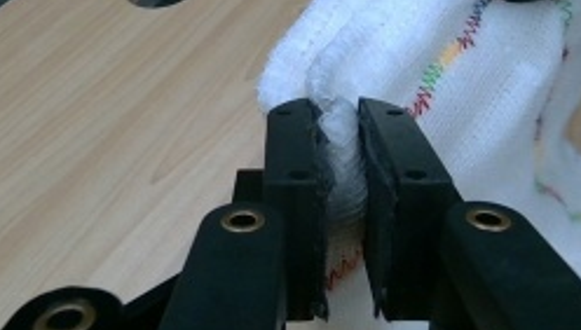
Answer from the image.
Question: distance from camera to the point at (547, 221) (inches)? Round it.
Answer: Approximately 7in.

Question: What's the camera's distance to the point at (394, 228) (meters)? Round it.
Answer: Approximately 0.08m.

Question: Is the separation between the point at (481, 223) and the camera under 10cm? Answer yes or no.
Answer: Yes.

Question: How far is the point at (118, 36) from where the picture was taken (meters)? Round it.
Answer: Approximately 0.30m.

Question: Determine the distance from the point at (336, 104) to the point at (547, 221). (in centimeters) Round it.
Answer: Approximately 13cm.

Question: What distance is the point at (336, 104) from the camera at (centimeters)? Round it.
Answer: Approximately 10cm.

